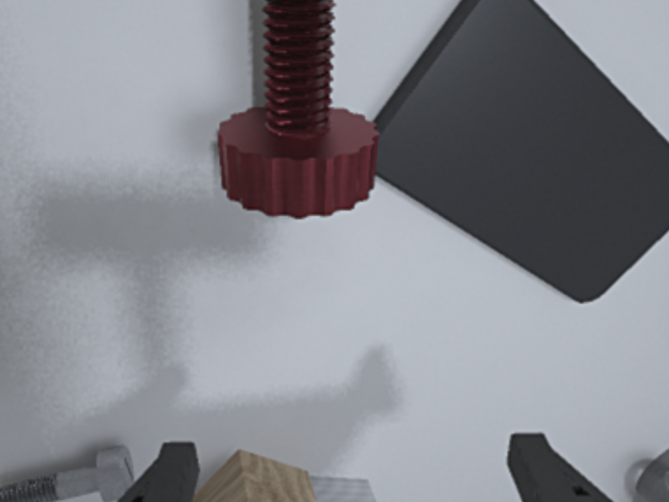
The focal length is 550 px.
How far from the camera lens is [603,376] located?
1.063 ft

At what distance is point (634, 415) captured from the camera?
1.173 feet

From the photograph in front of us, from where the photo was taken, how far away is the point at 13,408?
219mm

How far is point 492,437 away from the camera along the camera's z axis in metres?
0.327

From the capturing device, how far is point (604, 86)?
207 millimetres

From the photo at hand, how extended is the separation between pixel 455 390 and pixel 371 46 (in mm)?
186

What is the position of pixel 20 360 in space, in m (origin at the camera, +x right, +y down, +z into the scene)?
(-0.122, 0.043, 0.208)

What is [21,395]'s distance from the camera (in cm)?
21.7

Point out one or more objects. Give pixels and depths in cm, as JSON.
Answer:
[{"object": "bolt", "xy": [299, 129], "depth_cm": 15.7}, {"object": "phone", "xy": [531, 146], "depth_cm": 21.2}]

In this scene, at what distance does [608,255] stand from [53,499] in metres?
0.269

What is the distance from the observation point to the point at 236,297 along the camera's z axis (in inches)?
8.70

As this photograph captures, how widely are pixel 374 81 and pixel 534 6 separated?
0.182ft

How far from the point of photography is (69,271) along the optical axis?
0.194 meters

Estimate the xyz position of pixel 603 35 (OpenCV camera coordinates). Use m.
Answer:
(0.096, -0.077, 0.206)
